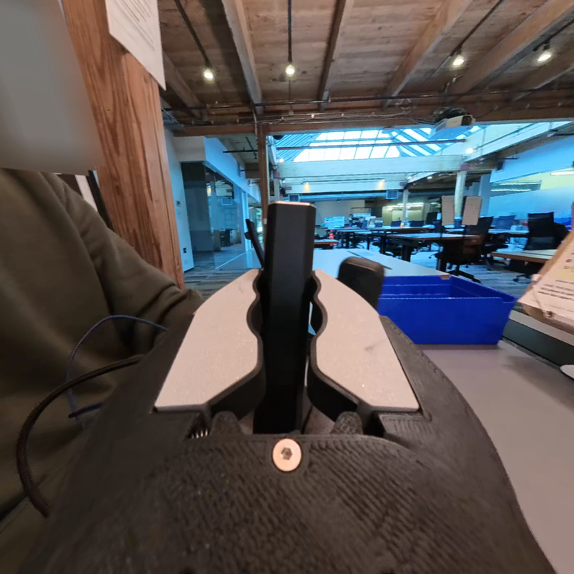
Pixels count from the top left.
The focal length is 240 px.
> What depth does the camera see the point at (167, 299) at?
(1) 1.59 meters
(2) 0.39 meters
(3) 0.62 meters
(4) 0.99 meters
2
> What depth does the camera see the grey table at (512, 404) at?
(1) 0.68 meters
(2) 0.33 meters
2
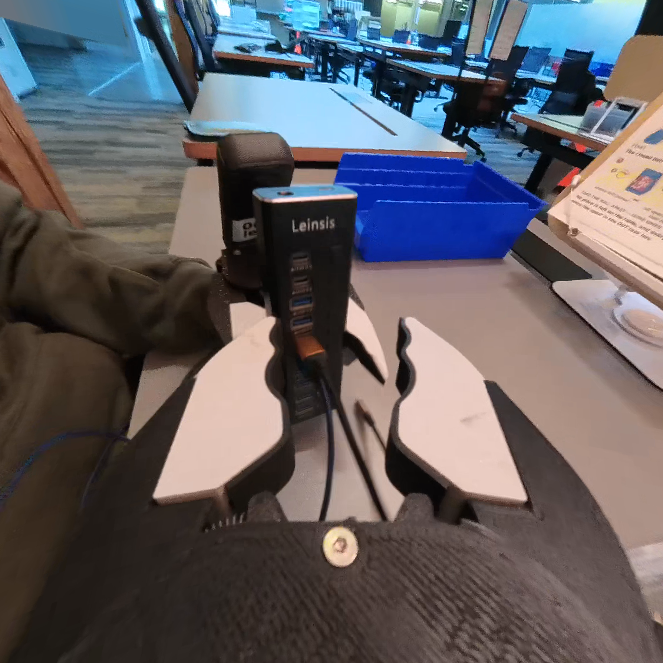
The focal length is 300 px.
> What depth does the camera see the stand at (639, 198) at?
(1) 0.16 meters
(2) 0.34 meters
(3) 0.71 meters
(4) 0.08 meters
2
> What depth does the camera see the orange USB plug at (310, 348) at?
(1) 0.57 meters
(2) 0.38 meters
(3) 0.17 meters
(4) 0.26 meters
3
